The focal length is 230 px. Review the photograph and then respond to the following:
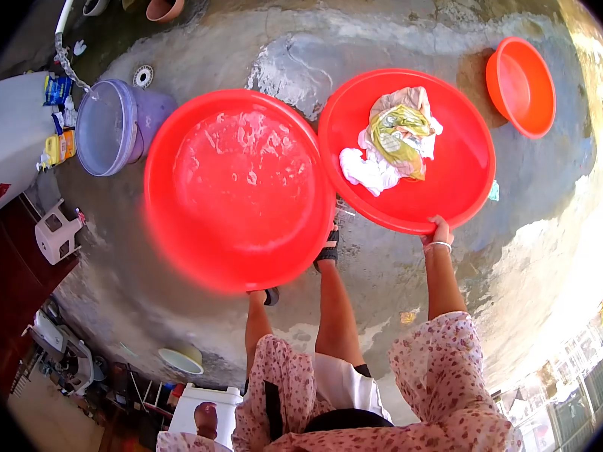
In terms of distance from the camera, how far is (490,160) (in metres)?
0.461

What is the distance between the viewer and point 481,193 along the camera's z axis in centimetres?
47.0

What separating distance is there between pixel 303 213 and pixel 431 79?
2.134 feet

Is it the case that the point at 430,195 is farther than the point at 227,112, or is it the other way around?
the point at 227,112

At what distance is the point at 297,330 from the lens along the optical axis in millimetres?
1302

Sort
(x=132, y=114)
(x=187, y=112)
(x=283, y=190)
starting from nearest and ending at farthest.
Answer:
(x=132, y=114), (x=187, y=112), (x=283, y=190)

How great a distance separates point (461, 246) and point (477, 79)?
0.792m

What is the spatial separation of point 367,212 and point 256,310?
0.618 meters

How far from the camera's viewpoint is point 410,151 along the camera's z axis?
588 millimetres

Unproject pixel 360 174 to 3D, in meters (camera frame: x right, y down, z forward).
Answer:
(0.177, -0.157, 0.678)

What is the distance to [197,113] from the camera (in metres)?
0.657

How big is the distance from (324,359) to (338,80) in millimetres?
854

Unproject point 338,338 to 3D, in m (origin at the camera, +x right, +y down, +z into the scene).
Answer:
(0.092, 0.284, 0.534)

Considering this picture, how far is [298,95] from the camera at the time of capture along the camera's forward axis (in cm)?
71.8

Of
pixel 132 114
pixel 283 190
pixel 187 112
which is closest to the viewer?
pixel 132 114

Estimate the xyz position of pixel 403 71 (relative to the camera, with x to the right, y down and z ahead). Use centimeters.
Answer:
(29.3, -45.3, 52.3)

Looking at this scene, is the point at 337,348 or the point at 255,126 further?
the point at 255,126

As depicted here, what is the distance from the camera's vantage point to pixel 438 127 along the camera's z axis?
642 mm

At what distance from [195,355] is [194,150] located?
1431 millimetres

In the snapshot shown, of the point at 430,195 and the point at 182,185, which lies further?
the point at 182,185

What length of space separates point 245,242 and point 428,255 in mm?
716

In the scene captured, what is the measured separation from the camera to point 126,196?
850 mm

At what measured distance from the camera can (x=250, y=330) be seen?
0.796 m
